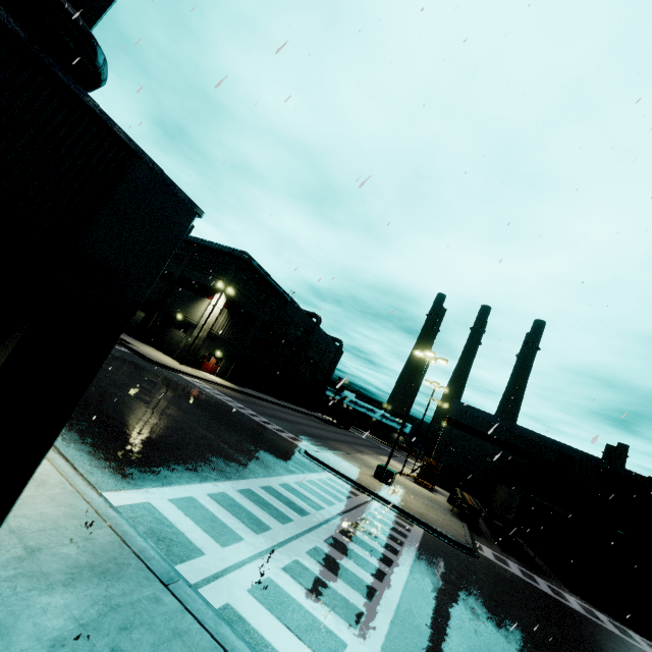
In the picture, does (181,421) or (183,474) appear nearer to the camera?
(183,474)

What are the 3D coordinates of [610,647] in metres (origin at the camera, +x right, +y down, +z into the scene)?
(11.15, 12.59, 12.77)

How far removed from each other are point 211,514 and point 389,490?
16.4 meters

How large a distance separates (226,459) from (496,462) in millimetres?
37873

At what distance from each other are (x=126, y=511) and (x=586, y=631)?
18.3 meters

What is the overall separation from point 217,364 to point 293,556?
35.7m

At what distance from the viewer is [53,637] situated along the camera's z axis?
11.2 ft

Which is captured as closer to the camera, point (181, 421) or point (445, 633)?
point (445, 633)

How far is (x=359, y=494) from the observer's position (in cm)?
1750

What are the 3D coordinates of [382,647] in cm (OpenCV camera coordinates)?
(108, 614, 623)

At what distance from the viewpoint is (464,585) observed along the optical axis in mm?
11664

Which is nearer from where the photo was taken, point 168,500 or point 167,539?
point 167,539

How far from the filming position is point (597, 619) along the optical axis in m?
15.9

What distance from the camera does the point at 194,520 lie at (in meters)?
7.39

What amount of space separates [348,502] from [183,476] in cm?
851

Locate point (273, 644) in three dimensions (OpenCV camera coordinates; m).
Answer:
(-0.81, 4.94, 5.06)

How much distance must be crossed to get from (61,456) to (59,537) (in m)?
2.60

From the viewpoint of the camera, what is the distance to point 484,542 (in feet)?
70.1

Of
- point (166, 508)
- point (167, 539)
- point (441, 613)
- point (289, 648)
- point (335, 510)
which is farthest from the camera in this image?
point (335, 510)

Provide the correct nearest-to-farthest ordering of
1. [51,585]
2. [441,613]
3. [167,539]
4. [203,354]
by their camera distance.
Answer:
1. [51,585]
2. [167,539]
3. [441,613]
4. [203,354]

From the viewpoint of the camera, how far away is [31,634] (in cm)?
334

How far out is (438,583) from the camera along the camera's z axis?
35.1 ft

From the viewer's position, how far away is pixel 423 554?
42.1ft
